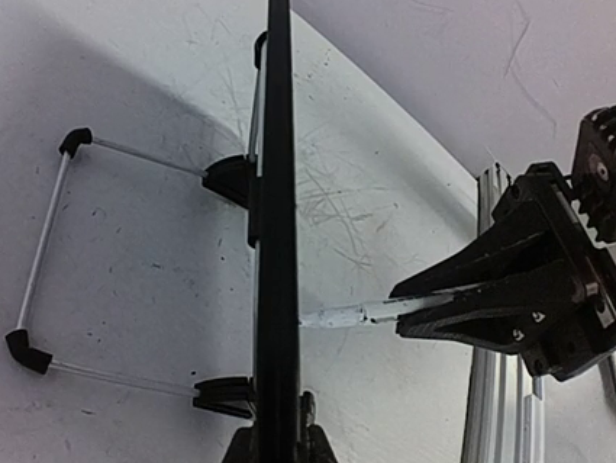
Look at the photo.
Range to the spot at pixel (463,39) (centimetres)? 63.2
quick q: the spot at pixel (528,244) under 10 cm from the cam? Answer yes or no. No
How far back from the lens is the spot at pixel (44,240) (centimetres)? 24.8
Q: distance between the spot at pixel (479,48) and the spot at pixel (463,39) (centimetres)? 2.6
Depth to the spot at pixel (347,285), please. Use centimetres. 39.0
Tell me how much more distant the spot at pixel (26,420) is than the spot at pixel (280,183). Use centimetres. 10.7
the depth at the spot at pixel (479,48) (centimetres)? 63.2
